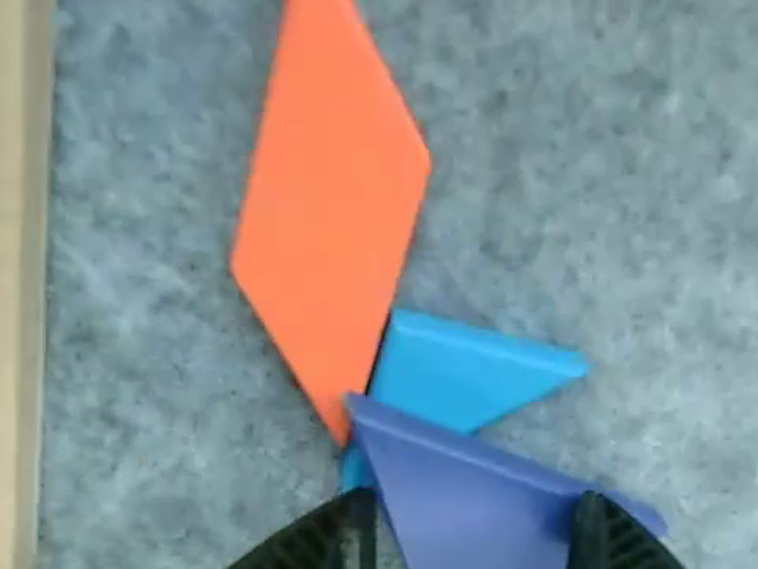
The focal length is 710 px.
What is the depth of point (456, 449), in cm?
11.6
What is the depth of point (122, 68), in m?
0.11
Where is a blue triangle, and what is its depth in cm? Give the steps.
Location: (467, 379)
Edges: (379, 356), (540, 396)
Apparent size = √((540 − 379)² + (396 − 356)²) = 166 px
Actual size ≈ 2.7 cm
Depth = focal length × actual size / apparent size = 710 × 2.7 / 166 = 11.5 cm
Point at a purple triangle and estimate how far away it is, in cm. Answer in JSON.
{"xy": [483, 520], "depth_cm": 12.0}
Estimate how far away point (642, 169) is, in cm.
11.3
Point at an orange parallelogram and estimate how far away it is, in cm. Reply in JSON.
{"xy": [328, 205], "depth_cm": 10.5}
